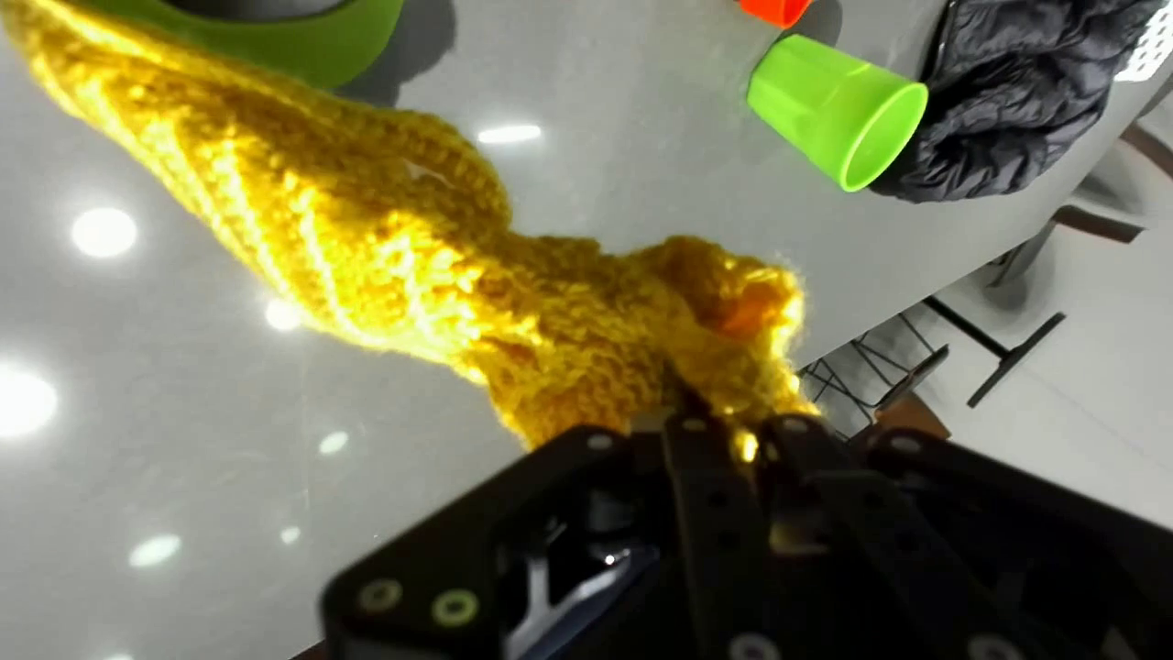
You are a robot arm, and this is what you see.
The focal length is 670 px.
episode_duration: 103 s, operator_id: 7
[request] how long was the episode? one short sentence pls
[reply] The episode lasted 103 s.
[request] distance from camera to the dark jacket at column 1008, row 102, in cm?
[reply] 72.7 cm
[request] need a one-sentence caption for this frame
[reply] A black gripper holds a yellow knitted cloth above a shiny grey table.
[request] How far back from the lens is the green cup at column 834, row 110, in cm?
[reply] 47.4 cm
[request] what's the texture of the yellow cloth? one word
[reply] Knitted
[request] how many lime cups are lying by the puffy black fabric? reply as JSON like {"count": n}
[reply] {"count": 1}
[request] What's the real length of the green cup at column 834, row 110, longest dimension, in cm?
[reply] 12.7 cm
